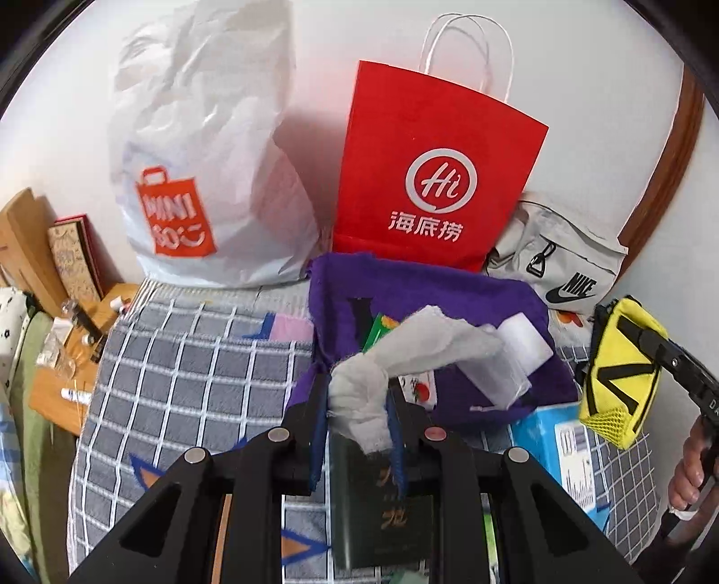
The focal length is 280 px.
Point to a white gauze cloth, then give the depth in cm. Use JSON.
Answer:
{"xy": [405, 355], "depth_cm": 13.2}

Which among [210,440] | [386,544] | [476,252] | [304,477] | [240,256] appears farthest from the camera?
[476,252]

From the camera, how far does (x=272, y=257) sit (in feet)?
0.969

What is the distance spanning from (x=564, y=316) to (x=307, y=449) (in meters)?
0.546

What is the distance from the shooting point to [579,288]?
14.56 inches

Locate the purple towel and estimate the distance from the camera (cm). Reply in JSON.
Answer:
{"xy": [450, 288], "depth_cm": 37.7}

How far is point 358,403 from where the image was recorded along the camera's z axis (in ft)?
0.373

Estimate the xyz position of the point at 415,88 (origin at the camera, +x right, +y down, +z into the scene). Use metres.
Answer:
(0.058, -0.217, 0.197)

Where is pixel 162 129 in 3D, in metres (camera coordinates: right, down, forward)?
(-0.150, -0.143, 0.140)

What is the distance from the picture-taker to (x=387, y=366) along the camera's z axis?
13.0 centimetres

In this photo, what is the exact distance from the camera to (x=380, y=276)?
0.355 m

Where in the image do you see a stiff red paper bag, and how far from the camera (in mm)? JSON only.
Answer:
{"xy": [441, 171], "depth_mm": 267}

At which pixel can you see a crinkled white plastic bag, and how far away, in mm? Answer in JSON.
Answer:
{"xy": [202, 157], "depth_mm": 168}

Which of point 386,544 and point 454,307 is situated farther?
point 454,307

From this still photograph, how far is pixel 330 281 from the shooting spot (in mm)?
330

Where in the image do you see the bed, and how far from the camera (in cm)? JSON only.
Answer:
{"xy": [173, 356], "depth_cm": 25.4}

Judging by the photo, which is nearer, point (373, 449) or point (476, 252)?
point (373, 449)

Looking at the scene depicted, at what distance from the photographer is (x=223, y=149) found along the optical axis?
0.558 feet

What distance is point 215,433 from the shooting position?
22.0 cm

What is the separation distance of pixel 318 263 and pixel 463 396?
0.230 metres

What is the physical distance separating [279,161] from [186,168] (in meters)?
0.089

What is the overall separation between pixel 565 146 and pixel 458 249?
0.313 meters
